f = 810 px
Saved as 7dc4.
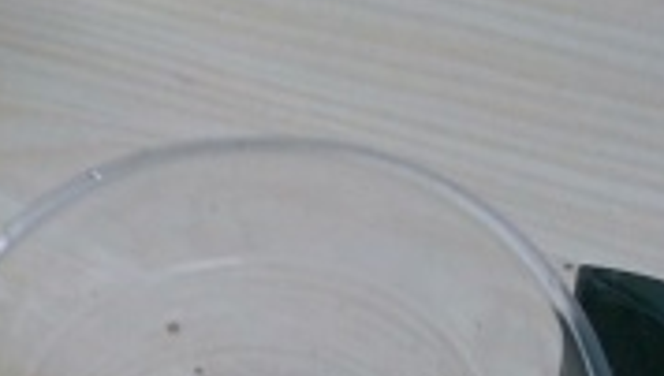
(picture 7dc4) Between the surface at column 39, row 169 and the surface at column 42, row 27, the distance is 6.9cm.
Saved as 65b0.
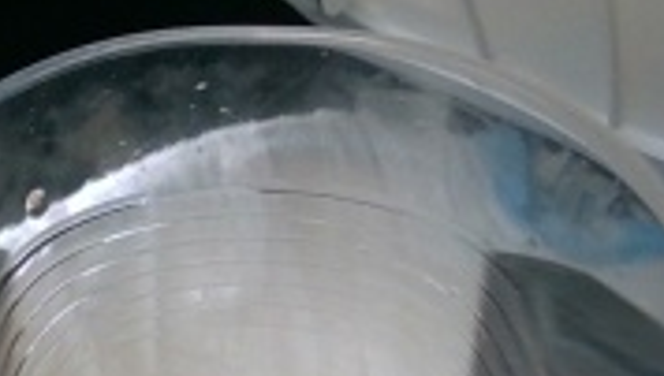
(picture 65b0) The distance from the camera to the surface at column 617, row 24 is 16.5cm.
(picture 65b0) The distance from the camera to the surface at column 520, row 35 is 19.2cm.
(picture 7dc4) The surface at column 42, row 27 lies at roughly 27.2cm from the camera.
